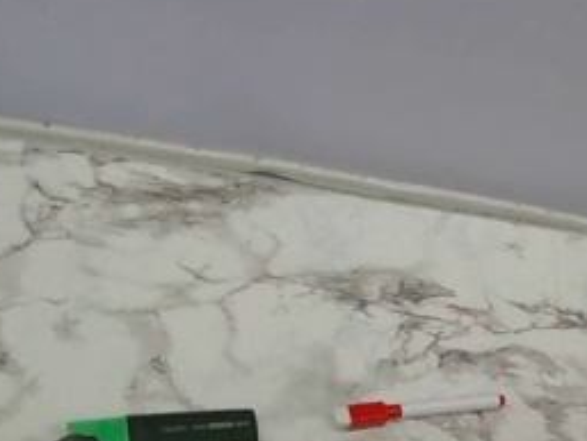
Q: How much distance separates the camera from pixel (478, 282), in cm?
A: Somewhere near 61.7 cm.
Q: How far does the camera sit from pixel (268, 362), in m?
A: Looks like 0.557 m.
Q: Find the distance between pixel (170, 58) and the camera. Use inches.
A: 23.7 in from the camera.
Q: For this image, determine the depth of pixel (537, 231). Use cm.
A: Its depth is about 65.3 cm.
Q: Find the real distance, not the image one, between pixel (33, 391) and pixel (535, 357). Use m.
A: I'd say 0.317 m.
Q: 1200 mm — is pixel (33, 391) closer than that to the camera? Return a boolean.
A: True
